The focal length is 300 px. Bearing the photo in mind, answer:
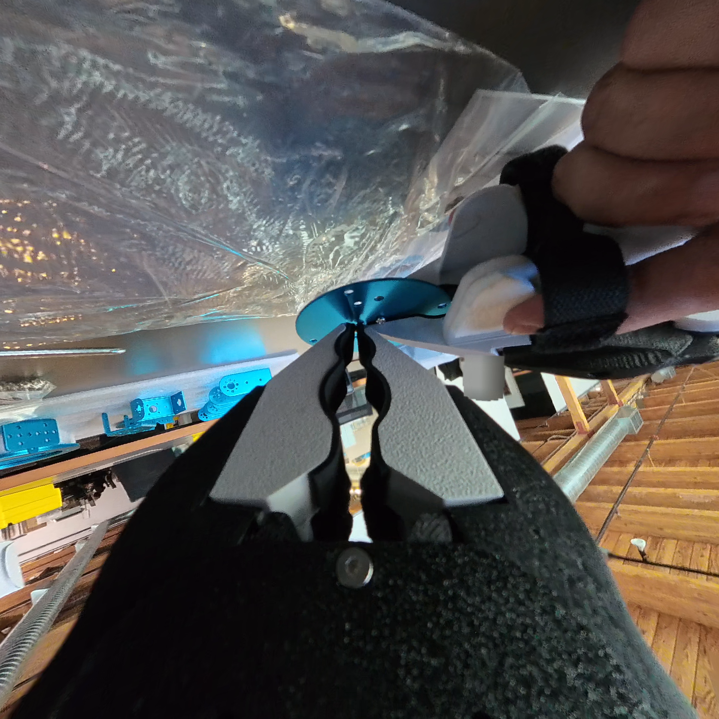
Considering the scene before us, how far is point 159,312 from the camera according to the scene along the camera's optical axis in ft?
0.548

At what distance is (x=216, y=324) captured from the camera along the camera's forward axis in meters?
0.208

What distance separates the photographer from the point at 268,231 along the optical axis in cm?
12.9

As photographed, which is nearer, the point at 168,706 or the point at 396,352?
the point at 168,706

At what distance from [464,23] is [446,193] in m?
0.071

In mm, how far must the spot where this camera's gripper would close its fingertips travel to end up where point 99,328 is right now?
139

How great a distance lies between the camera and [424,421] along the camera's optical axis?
3.26 inches

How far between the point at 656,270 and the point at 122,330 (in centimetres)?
23.8

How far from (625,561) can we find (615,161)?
199.15 inches

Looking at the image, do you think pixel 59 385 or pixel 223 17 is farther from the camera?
pixel 59 385

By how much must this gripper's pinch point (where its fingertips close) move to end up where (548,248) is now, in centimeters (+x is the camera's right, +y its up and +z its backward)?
(6.0, 2.0, 5.8)

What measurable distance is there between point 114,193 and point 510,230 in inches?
5.18

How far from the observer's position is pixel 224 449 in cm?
7.5

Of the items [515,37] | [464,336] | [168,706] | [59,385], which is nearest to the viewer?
[168,706]

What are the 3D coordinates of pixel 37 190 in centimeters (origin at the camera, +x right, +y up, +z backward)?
(-8.7, 4.5, -8.1)

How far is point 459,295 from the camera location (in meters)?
0.113

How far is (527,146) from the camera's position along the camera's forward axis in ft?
0.422

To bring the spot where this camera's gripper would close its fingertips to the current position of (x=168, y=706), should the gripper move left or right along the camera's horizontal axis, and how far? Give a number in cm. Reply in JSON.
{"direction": "left", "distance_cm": 2.3}

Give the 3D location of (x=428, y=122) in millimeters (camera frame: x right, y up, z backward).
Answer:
(23, 79, -101)

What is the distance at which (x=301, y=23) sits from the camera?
6.5 cm

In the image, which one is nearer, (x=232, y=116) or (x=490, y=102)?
(x=232, y=116)

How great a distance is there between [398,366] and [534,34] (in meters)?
0.101

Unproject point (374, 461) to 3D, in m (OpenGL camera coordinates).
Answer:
(0.004, -0.025, -0.075)

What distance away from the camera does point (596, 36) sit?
9.0cm

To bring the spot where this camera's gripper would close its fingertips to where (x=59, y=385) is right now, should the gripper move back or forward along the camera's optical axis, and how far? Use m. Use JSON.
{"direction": "forward", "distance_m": 0.073}

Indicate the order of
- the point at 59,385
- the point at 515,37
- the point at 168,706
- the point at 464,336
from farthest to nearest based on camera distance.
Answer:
1. the point at 59,385
2. the point at 464,336
3. the point at 515,37
4. the point at 168,706

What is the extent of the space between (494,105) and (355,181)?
53 mm
